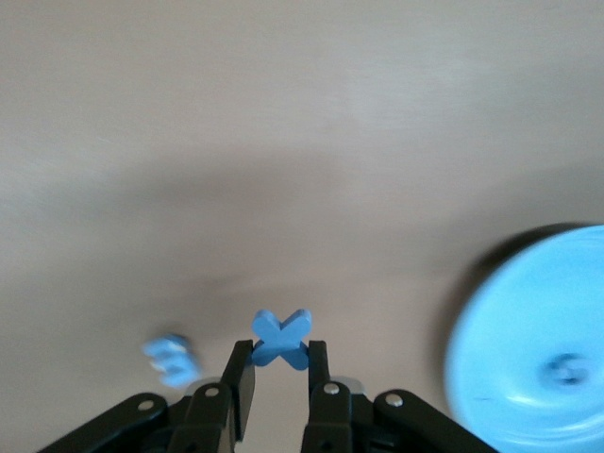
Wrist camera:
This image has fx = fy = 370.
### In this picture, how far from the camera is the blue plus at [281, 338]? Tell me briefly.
Approximately 0.149 m.

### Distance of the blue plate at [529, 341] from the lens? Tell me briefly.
That's 0.276 m.

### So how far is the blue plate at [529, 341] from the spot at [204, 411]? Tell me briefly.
They're about 0.266 m apart.

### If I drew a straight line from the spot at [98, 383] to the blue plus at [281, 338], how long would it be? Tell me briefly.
About 0.207 m, straight-line.

